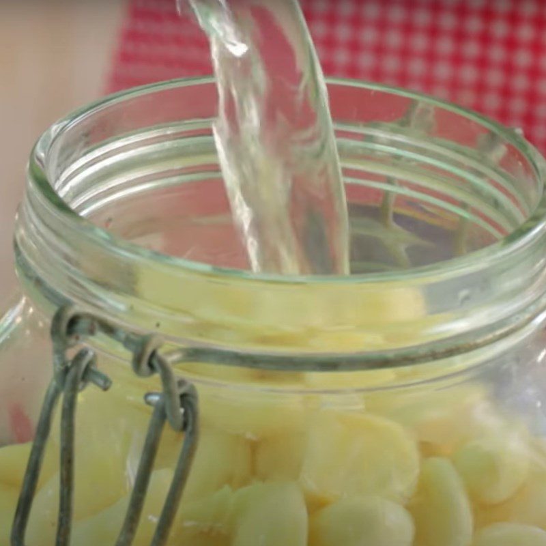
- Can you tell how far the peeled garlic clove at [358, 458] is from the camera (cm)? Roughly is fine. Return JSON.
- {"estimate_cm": 30}
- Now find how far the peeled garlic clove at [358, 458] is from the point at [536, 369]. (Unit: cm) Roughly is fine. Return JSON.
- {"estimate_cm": 5}
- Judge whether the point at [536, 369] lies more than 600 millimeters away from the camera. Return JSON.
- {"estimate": false}
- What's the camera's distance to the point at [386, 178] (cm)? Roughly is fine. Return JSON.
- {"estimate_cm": 38}
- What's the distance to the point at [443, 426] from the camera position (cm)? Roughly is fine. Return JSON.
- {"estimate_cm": 31}
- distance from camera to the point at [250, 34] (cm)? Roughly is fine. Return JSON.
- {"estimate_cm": 37}
